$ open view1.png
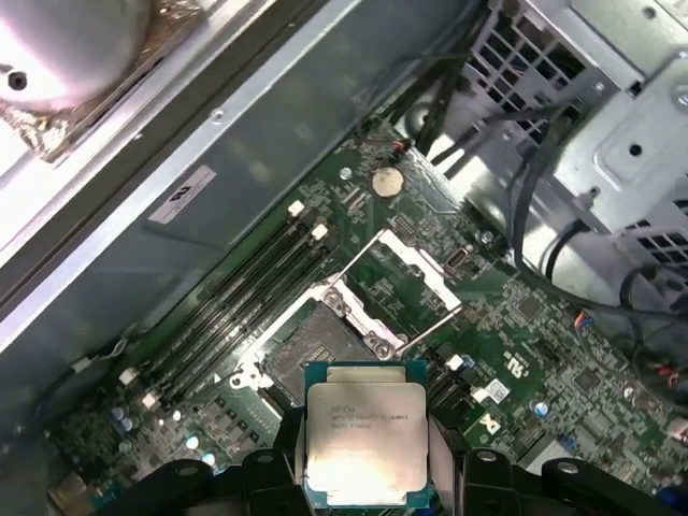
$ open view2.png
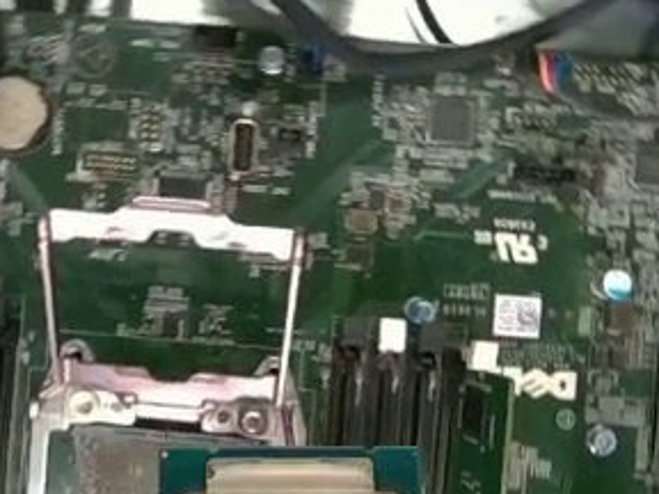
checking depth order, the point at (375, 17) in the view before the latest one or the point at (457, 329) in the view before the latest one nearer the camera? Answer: point at (375, 17) in the view before the latest one
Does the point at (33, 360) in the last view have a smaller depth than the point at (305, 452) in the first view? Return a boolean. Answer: False
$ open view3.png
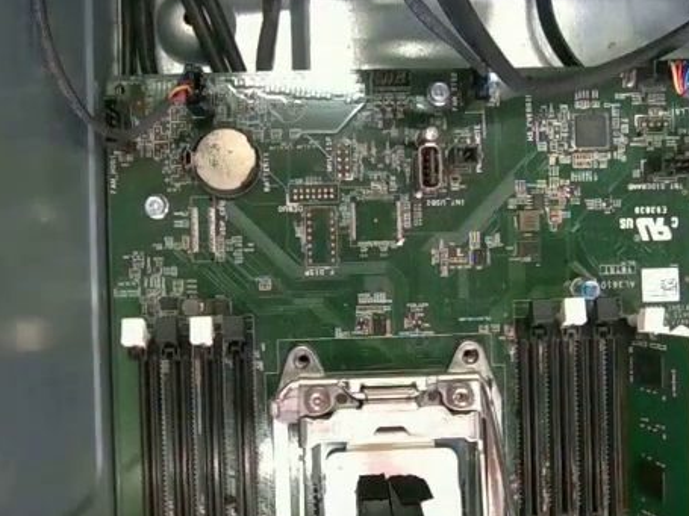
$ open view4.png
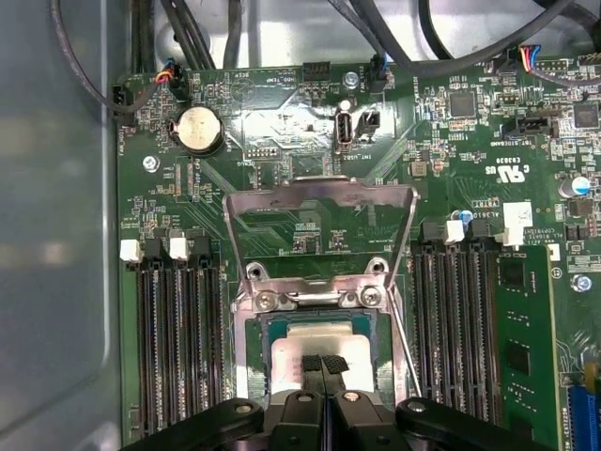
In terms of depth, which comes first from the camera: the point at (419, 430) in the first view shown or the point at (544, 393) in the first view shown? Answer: point at (419, 430) in the first view shown
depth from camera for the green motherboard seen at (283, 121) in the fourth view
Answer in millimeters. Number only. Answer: 174
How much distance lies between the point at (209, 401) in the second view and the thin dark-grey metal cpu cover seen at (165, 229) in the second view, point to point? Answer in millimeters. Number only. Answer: 48
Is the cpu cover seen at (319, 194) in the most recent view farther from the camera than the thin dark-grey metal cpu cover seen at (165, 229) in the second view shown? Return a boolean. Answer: False
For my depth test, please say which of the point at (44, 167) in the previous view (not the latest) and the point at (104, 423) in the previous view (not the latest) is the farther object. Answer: point at (104, 423) in the previous view (not the latest)
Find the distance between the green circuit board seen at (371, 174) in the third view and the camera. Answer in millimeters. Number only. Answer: 201
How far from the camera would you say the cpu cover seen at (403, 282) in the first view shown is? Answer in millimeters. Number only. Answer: 277
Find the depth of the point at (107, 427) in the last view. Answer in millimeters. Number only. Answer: 159
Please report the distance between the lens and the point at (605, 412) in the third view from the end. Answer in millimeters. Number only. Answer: 262
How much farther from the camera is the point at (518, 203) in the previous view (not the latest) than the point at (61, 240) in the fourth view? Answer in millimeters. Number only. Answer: 66
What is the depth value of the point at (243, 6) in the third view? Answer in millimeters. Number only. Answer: 219
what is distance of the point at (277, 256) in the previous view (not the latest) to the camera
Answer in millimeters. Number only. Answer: 199
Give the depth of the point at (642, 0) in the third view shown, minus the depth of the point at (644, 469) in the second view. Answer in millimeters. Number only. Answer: -44
